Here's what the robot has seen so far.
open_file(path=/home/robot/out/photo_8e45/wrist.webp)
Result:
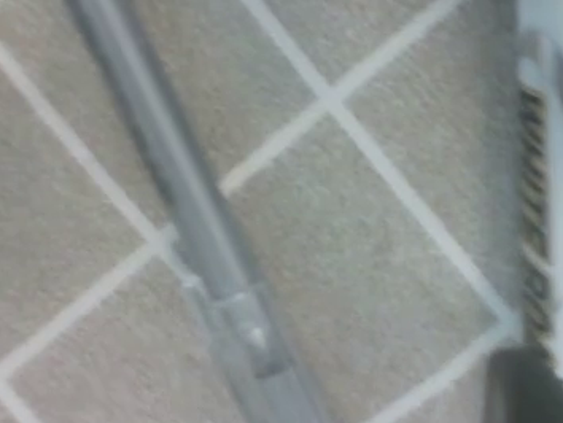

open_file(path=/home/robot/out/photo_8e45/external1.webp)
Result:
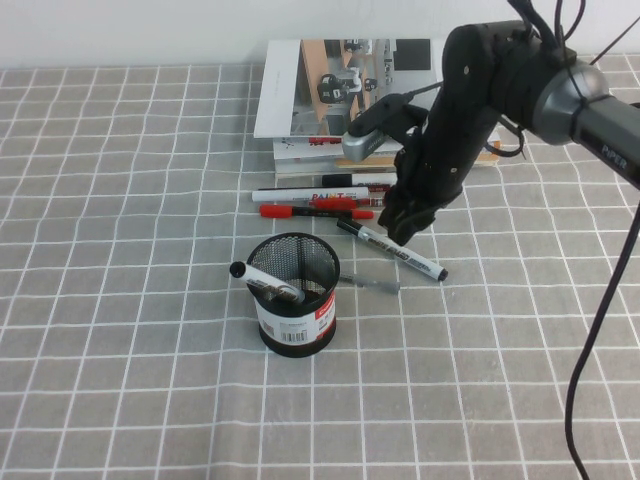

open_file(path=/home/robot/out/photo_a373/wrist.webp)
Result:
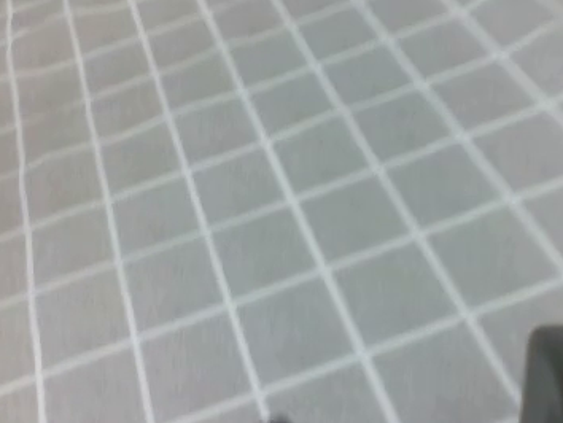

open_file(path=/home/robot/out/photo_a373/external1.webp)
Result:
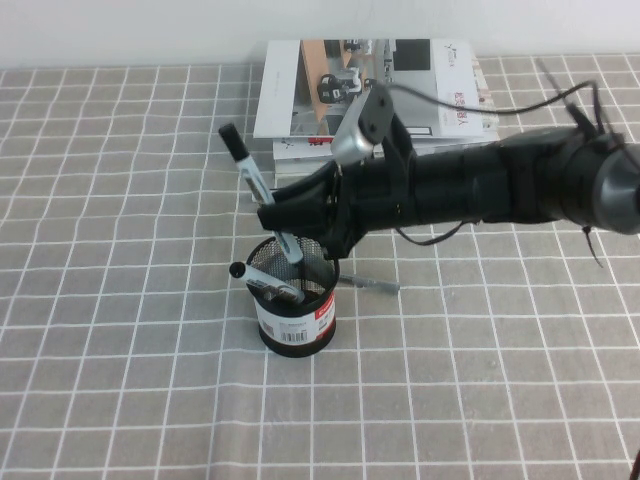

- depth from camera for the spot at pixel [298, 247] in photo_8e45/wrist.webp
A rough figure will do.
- about 16 cm
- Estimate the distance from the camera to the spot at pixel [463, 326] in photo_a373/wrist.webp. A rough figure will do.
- about 35 cm
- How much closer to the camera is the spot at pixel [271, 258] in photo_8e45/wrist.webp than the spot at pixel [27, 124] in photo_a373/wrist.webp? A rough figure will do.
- 37 cm
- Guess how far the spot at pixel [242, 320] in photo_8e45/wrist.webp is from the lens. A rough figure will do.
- about 17 cm
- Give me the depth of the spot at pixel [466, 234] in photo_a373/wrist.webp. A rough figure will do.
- about 38 cm
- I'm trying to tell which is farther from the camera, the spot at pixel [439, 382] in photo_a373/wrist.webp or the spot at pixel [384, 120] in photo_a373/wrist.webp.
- the spot at pixel [384, 120] in photo_a373/wrist.webp
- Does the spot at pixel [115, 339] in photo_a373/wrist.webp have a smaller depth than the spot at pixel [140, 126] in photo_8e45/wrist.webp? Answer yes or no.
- no
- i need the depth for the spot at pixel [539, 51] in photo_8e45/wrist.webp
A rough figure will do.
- about 15 cm
